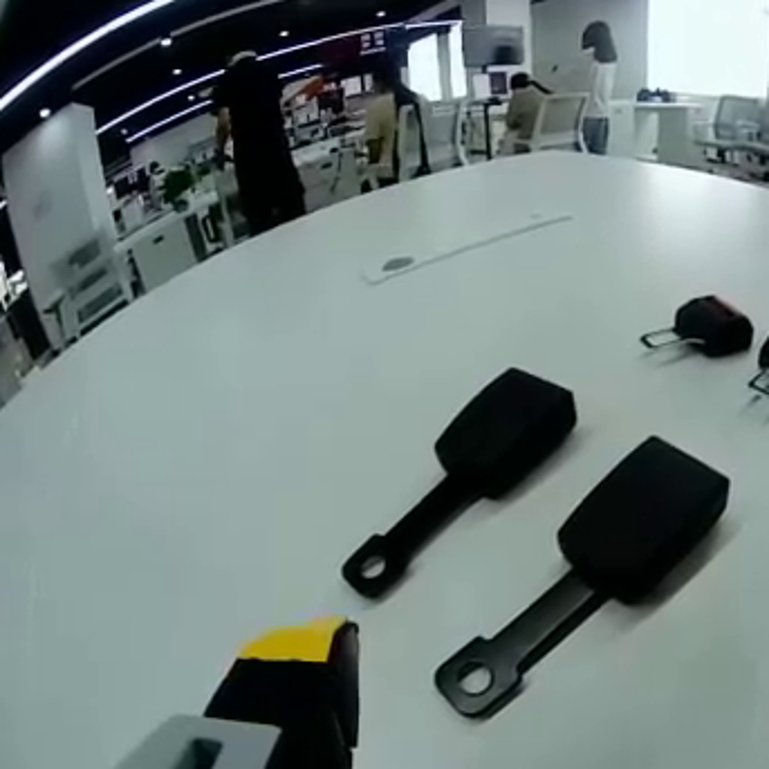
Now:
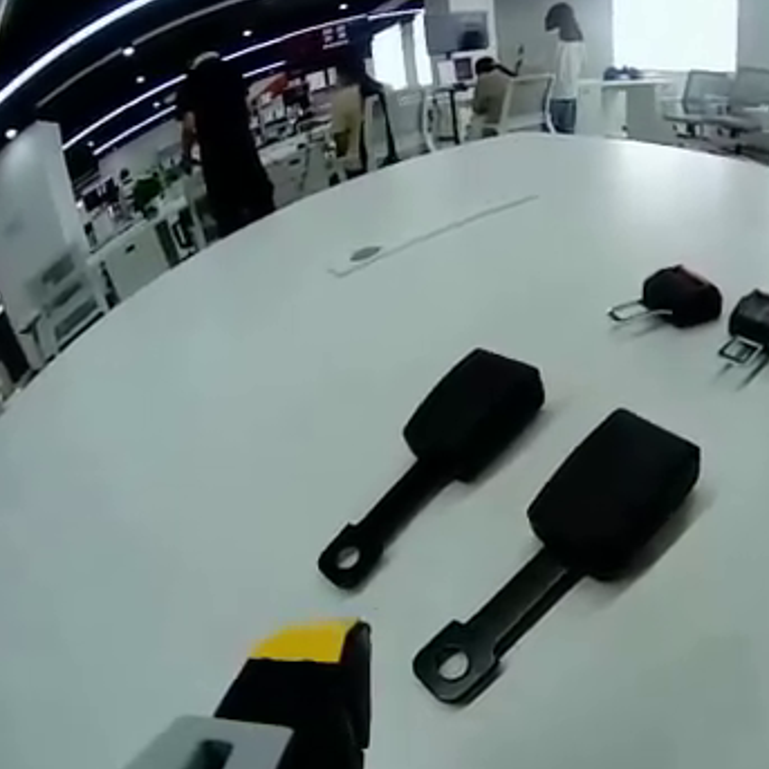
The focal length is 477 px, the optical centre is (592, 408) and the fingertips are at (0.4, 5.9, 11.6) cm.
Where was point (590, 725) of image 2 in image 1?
[611, 746]
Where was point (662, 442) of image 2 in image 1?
[693, 472]
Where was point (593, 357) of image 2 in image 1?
[623, 382]
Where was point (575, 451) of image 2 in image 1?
[607, 476]
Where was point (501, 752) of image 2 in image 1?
[519, 766]
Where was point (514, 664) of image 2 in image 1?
[537, 681]
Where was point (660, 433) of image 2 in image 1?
[691, 463]
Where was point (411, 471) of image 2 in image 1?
[440, 486]
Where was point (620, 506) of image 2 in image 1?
[649, 534]
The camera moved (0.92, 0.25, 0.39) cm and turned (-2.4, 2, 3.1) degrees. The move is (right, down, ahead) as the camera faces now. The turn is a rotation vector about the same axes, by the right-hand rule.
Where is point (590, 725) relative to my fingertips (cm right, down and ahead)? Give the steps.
Match in image 1: (611, 746)
Lens distortion: too large to triangulate
Depth ≈ 16.5 cm
Right of the camera ≈ -0.1 cm
Down from the camera ≈ 13.0 cm
From the fingertips = (right, down, depth) − fingertips = (-0.1, 13.0, 16.5) − (0.4, 5.9, 11.6) = (-0.5, 7.1, 4.9) cm
Would the fingertips close on that exact spot? no
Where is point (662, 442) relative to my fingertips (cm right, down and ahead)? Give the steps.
Match in image 1: (693, 472)
Lens distortion: too large to triangulate
Depth ≈ 23.3 cm
Right of the camera = (x − centre x) × depth ÷ focal length = (662 − 592) × 23.3 ÷ 477 = 3.4 cm
Down from the camera = (y − centre y) × depth ÷ focal length = (442 − 408) × 23.3 ÷ 477 = 1.7 cm
From the fingertips = (right, down, depth) − fingertips = (3.4, 1.7, 23.3) − (0.4, 5.9, 11.6) = (3.0, -4.2, 11.7) cm
Would the fingertips close on that exact spot? no
